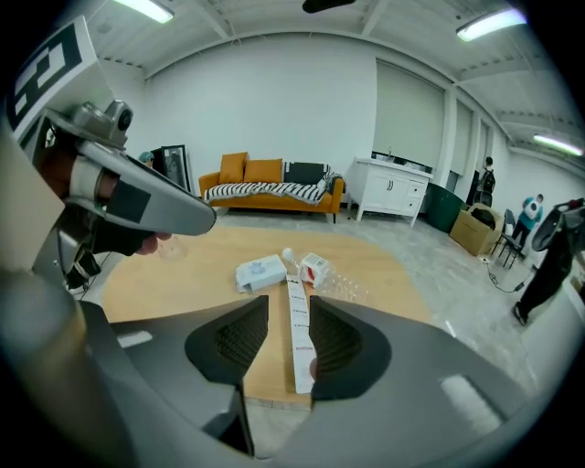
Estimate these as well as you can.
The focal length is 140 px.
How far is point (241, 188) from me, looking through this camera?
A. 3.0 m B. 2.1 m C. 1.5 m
C.
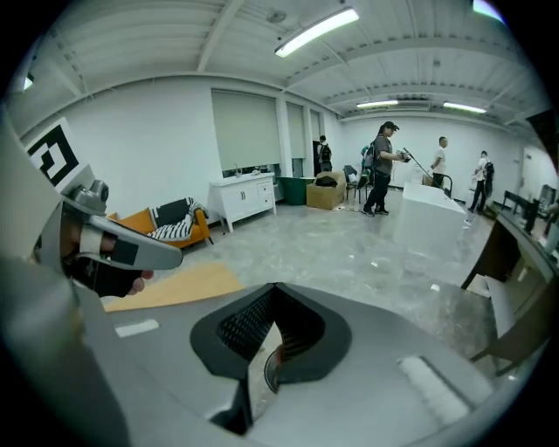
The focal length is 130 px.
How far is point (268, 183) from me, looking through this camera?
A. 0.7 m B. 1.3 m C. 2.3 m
C.
